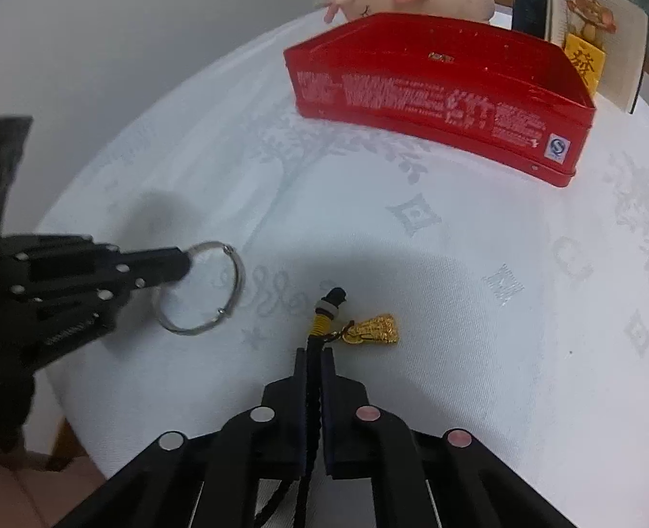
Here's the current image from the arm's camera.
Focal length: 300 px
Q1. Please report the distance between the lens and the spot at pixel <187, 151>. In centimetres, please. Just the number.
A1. 27.1

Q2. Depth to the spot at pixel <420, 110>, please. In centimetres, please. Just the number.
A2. 18.7

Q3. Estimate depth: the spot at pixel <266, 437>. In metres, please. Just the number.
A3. 0.070

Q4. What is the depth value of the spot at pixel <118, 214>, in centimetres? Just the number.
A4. 23.9

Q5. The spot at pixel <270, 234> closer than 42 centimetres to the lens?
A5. Yes.

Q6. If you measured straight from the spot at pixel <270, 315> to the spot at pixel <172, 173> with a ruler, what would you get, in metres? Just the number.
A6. 0.197

